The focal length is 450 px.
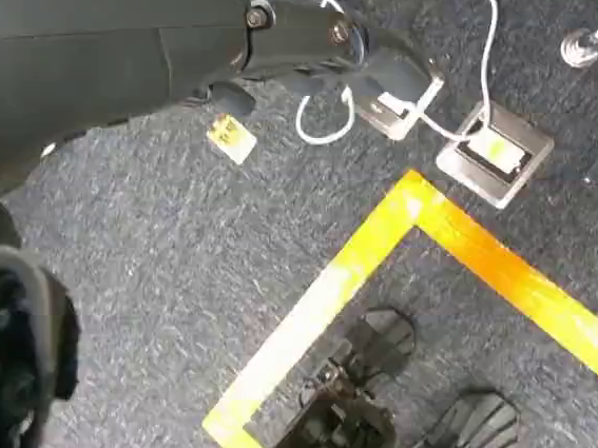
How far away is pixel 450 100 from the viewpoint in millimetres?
431

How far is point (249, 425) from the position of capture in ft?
1.735

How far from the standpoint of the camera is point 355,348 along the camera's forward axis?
1.552ft

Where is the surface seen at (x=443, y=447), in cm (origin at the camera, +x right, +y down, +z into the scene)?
(13.6, 21.0, 42.2)

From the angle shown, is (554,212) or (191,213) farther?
(191,213)

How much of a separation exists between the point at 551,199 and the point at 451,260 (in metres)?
0.107

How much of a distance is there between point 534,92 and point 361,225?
0.206 meters

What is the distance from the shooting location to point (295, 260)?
1.633 ft

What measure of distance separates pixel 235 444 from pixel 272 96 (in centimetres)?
40.3

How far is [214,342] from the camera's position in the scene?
54.0 cm

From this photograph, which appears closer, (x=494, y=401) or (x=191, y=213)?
(x=494, y=401)

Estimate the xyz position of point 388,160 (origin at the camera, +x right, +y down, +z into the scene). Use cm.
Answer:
(9.1, -6.4, 45.7)

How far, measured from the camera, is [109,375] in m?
0.596

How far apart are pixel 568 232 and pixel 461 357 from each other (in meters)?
0.155

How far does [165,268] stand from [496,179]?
1.267 ft

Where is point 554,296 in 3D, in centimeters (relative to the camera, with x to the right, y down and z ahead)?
(23.6, 6.7, 41.2)

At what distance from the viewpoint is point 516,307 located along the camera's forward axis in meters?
0.423

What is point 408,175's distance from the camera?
45.3 cm

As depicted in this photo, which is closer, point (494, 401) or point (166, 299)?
point (494, 401)

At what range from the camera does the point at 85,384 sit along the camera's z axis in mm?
609

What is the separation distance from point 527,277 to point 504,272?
0.068ft
